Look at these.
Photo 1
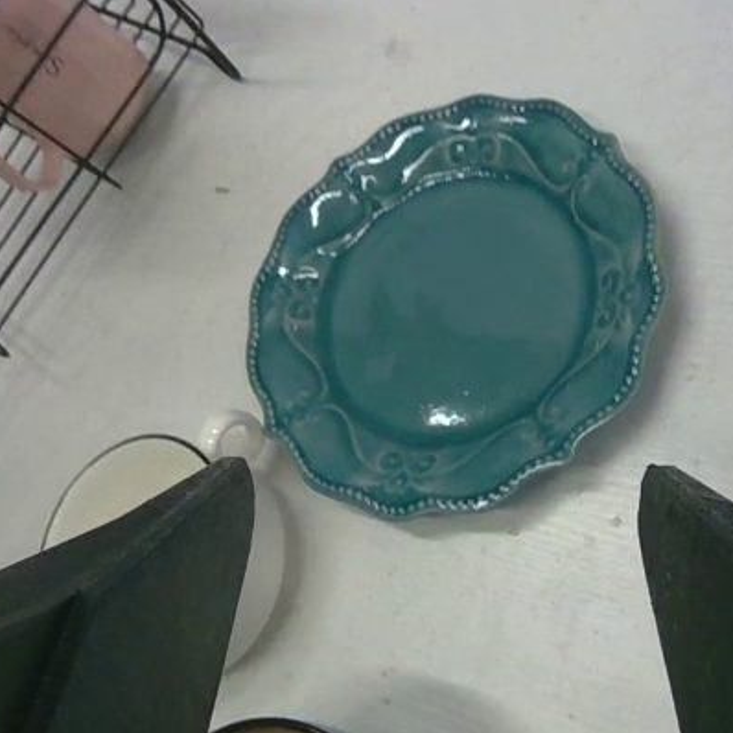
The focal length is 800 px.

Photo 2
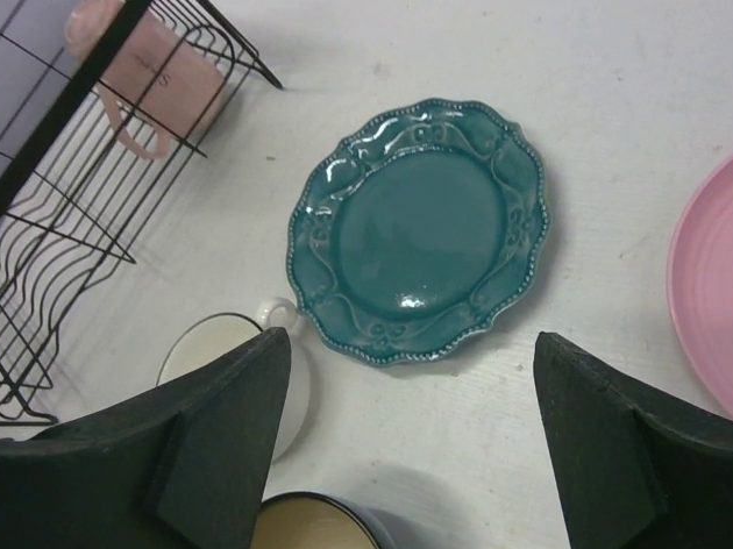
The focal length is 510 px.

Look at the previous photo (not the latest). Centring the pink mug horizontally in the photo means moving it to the right.
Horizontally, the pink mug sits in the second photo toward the left.
